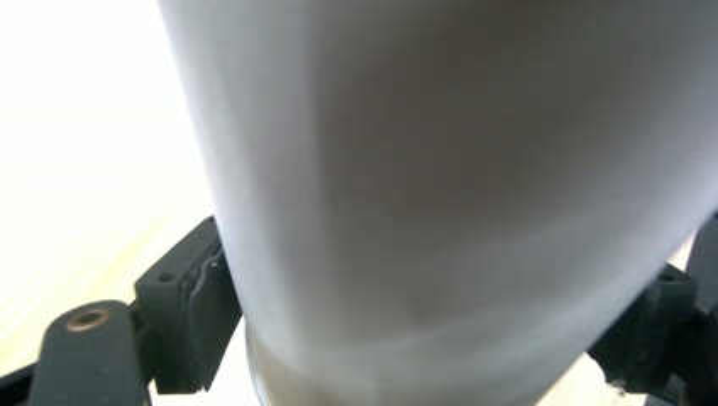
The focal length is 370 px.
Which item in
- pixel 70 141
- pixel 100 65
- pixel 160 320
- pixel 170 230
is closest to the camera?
pixel 160 320

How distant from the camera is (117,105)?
0.286 metres

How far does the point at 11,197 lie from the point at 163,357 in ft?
0.943

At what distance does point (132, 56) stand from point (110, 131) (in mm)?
71

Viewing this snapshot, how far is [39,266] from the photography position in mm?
242

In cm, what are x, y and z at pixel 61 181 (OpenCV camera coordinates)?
(-21.5, -1.6, 26.3)

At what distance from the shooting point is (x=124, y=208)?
0.844 ft

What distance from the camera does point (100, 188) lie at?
26.2 cm

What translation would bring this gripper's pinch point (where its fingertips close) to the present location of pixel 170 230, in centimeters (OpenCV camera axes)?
(-14.0, 1.2, 13.9)

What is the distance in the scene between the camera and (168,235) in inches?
9.91

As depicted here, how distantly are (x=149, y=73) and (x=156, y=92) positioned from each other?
0.068 ft

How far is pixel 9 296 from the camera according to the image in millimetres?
235

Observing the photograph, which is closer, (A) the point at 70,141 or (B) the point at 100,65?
(A) the point at 70,141

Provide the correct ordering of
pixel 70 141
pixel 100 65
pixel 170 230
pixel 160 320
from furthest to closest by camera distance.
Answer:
pixel 100 65, pixel 70 141, pixel 170 230, pixel 160 320

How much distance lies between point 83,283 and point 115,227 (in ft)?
0.132

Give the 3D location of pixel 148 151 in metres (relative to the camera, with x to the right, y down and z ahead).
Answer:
(-0.158, -0.039, 0.273)

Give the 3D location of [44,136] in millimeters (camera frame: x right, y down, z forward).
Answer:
(-238, -51, 275)

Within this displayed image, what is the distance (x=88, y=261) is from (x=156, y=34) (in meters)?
0.195

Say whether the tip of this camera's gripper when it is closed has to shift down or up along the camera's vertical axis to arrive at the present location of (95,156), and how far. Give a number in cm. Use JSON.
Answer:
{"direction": "up", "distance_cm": 4.2}

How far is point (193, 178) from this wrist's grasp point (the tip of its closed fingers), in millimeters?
202

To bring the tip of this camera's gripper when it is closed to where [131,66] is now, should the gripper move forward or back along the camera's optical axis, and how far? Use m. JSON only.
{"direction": "forward", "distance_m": 0.186}

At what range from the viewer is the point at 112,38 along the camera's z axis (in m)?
0.310

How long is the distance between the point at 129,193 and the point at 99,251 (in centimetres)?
4.4

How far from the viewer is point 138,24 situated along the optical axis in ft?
1.036

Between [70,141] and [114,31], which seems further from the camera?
[114,31]

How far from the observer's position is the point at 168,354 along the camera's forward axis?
65mm
